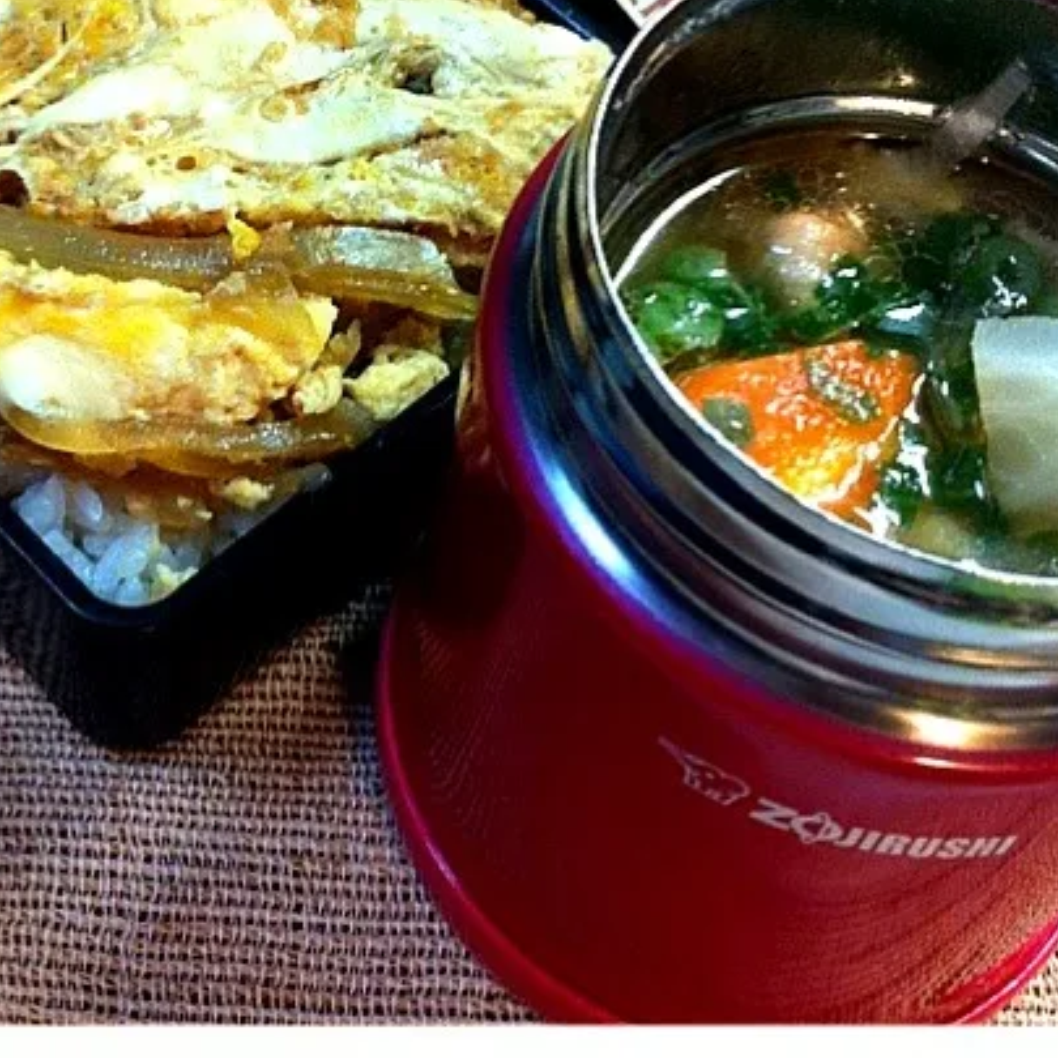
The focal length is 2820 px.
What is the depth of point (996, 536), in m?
0.337
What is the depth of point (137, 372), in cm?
38.7
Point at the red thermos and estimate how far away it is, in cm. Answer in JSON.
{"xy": [732, 620], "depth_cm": 31.4}
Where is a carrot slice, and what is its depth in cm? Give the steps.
Pixel: (811, 416)
Endpoints: (677, 387), (897, 429)
Span in pixels = sqrt((897 - 677)**2 + (429 - 387)**2) = 224 px
Actual span ~ 2.7 cm
Distance = focal length * actual span / span in pixels = 2820 * 2.7 / 224 = 34.0 cm
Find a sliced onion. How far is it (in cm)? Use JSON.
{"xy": [218, 257], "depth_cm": 40.5}
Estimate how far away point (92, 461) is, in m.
0.395
